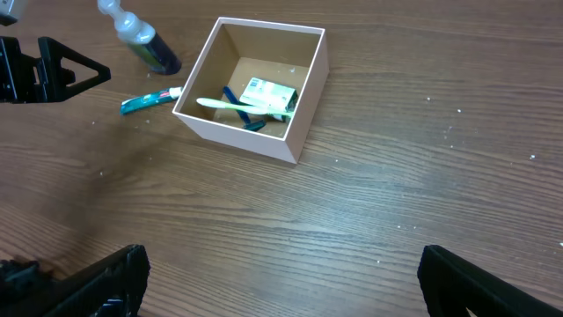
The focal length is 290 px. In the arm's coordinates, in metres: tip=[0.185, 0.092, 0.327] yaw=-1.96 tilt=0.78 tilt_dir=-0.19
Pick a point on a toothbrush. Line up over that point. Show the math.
Toothbrush: pixel (209, 102)
Spot straight below the gripper: (326, 258)
Offset right in the image ≈ -0.177 m
Offset up in the image ≈ 0.243 m
Image right, in the arm's axes = (cos(yaw), sin(yaw)) = (cos(-1.96), sin(-1.96)) = (-0.379, -0.925)
Image up, in the arm's axes = (-sin(yaw), cos(yaw)) = (0.925, -0.379)
Move = offset right × image right + offset up × image up = -0.177 × (-0.379, -0.925) + 0.243 × (0.925, -0.379) = (0.292, 0.072) m
New position = tip + move = (0.185, 0.092) + (0.292, 0.072) = (0.477, 0.164) m
Distance to move = √(0.292² + 0.072²) = 0.301 m
Already lined up (within 0.02 m)? 0.301 ≥ 0.02, so no
